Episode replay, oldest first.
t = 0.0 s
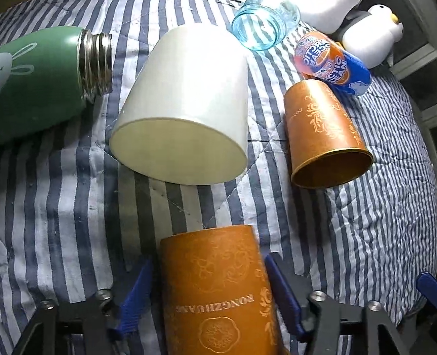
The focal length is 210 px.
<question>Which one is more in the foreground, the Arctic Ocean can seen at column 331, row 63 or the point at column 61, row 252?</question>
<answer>The point at column 61, row 252</answer>
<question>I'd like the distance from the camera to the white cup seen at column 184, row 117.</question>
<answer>80 millimeters</answer>
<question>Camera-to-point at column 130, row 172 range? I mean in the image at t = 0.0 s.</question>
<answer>136 millimeters</answer>
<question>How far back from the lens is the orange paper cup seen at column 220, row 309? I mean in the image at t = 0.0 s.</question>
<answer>75 millimeters</answer>
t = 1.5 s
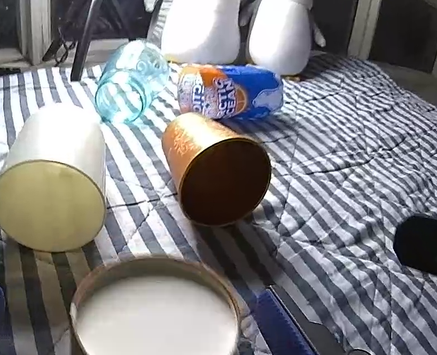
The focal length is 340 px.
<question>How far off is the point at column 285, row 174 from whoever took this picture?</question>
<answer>365 millimeters</answer>
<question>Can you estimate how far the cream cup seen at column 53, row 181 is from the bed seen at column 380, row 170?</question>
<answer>396 millimeters</answer>
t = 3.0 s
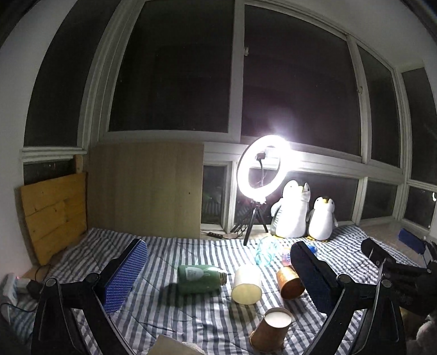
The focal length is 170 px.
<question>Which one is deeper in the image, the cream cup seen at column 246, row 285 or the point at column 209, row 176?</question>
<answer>The point at column 209, row 176</answer>
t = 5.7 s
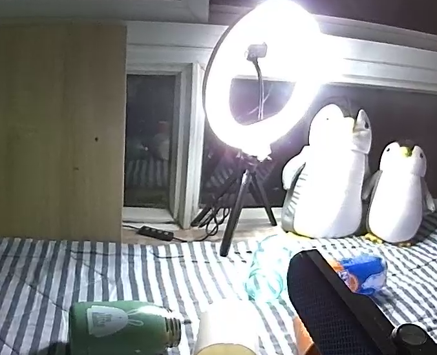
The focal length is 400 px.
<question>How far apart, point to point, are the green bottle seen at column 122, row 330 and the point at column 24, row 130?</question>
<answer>449 millimeters</answer>
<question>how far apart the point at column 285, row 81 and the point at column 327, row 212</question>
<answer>291 millimeters</answer>
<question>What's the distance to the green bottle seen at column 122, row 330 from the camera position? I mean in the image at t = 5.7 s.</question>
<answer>422 millimeters</answer>
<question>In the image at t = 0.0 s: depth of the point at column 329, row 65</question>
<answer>213 millimeters</answer>
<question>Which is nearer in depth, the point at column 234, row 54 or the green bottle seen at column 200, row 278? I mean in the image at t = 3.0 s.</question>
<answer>The green bottle seen at column 200, row 278</answer>
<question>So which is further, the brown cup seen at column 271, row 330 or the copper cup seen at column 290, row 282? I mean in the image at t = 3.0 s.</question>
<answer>The copper cup</answer>
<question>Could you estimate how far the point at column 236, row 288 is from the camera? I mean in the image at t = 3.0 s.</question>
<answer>359 millimeters</answer>
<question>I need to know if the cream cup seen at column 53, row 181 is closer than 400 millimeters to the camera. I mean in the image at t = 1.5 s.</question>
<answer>Yes</answer>
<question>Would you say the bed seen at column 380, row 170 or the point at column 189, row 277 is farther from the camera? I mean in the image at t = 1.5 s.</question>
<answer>The bed seen at column 380, row 170</answer>
